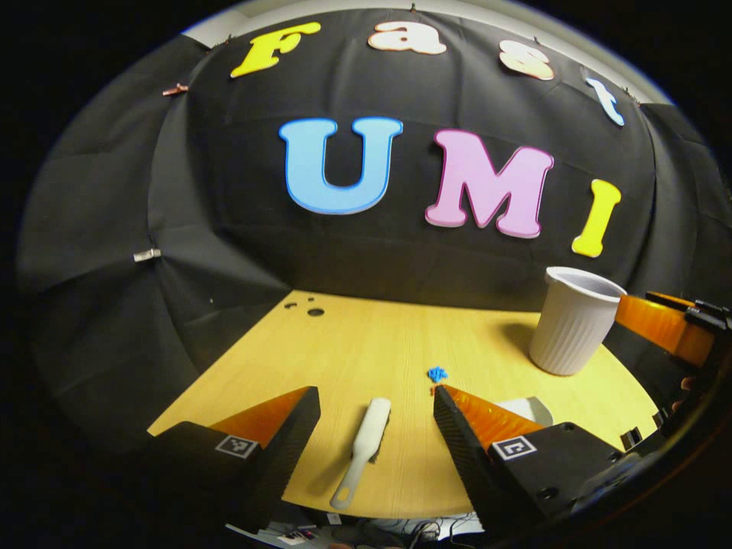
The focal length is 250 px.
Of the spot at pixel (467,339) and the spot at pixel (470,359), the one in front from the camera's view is the spot at pixel (470,359).
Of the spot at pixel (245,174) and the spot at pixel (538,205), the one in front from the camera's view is the spot at pixel (538,205).
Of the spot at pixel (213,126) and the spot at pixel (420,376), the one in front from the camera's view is the spot at pixel (420,376).
